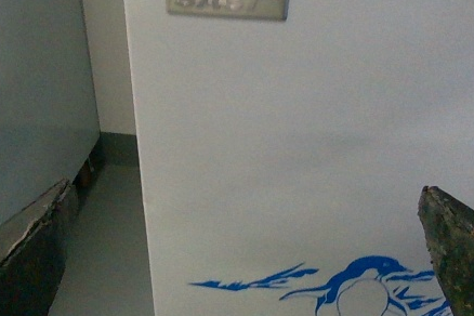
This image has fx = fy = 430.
For the arm to point straight at the penguin graphic near [357, 306], its up/down shift in the gripper's own frame is 271 mm down.
The fingertips would draw level with the penguin graphic near [357, 306] after a forward move of 162 mm.
